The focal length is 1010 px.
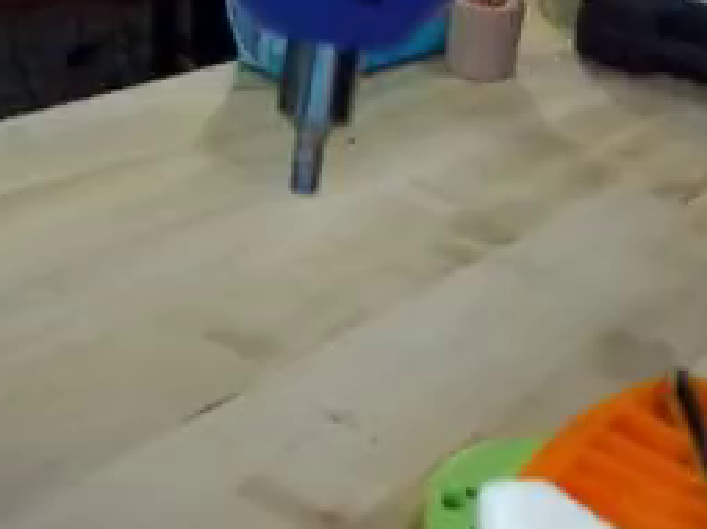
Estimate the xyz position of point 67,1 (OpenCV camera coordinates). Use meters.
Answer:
(-0.361, -0.333, 1.357)

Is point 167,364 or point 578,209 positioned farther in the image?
point 578,209

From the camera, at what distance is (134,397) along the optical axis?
44.9 centimetres

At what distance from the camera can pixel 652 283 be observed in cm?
56.7

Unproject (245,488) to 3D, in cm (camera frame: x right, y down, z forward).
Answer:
(-4.3, 9.0, 40.2)

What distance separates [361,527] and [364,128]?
0.391m

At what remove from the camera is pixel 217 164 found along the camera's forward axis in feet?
2.159

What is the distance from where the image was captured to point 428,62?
856mm

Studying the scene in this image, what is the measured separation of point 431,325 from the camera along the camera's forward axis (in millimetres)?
515

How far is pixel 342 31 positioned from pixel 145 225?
1.497 feet

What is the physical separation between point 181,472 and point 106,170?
0.922ft

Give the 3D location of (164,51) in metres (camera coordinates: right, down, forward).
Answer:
(-0.349, -0.397, 1.975)

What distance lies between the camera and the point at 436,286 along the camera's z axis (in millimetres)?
548

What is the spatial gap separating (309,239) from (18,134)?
0.725 feet

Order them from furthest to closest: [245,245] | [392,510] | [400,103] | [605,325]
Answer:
[400,103] > [245,245] > [605,325] > [392,510]

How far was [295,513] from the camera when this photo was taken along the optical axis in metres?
0.393

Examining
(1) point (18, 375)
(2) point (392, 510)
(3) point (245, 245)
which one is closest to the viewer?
(2) point (392, 510)

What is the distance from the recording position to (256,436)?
0.431 meters

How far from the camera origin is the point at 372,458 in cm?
42.3

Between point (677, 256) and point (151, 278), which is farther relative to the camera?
point (677, 256)

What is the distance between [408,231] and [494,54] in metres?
0.279

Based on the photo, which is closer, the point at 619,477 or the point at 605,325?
the point at 619,477

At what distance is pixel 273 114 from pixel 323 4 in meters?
0.605
